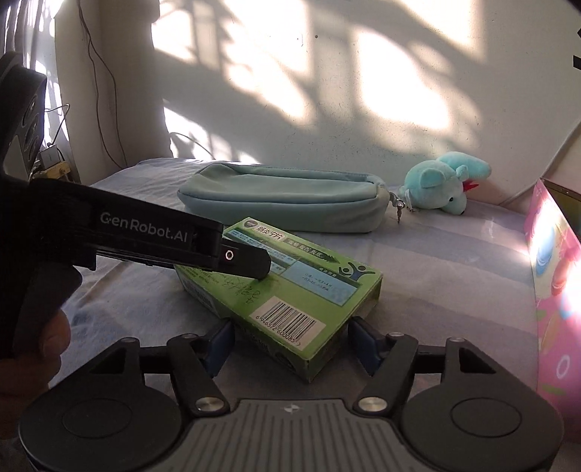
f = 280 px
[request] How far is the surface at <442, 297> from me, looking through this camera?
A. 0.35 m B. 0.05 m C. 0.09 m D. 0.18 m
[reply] D. 0.18 m
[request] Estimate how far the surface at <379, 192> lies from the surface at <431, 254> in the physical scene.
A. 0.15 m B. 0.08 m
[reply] B. 0.08 m
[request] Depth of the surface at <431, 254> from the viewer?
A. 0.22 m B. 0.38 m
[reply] A. 0.22 m
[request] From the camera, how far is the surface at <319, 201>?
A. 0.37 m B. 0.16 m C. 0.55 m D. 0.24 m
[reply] D. 0.24 m
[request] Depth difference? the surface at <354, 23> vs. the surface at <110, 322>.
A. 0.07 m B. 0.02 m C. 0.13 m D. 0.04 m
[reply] C. 0.13 m
